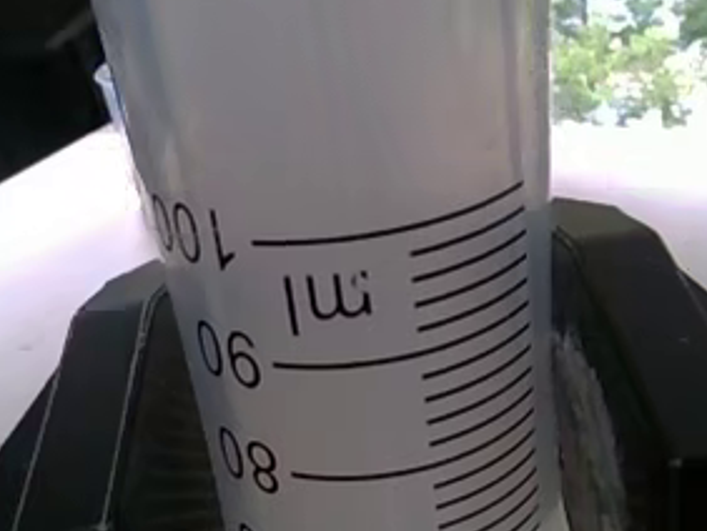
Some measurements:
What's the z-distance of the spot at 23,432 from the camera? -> Somewhere near 6.9 centimetres.
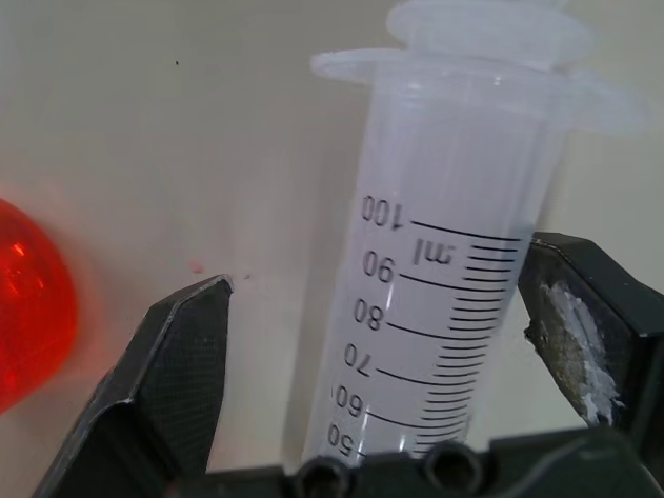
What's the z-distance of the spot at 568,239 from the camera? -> Somewhere near 8.1 centimetres.
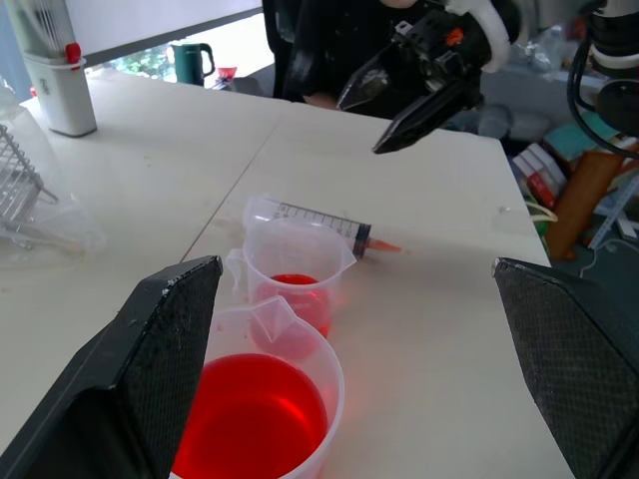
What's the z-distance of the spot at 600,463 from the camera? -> Somewhere near 6.3 centimetres.
